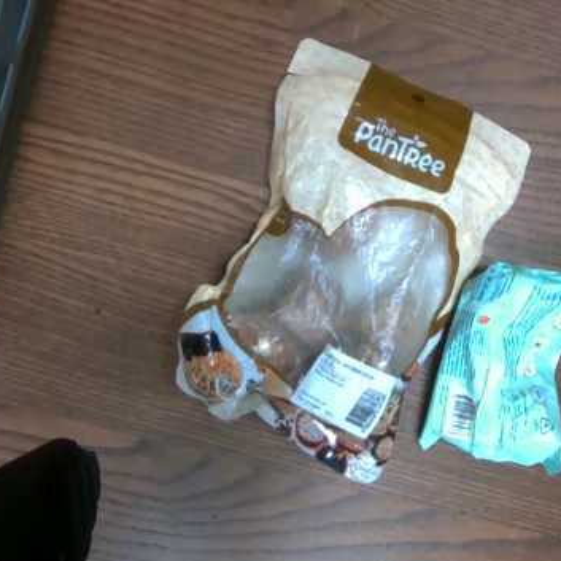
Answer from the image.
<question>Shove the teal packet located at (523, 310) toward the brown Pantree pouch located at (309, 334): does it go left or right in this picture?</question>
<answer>Left.</answer>
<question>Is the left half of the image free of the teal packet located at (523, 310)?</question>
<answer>Yes.</answer>
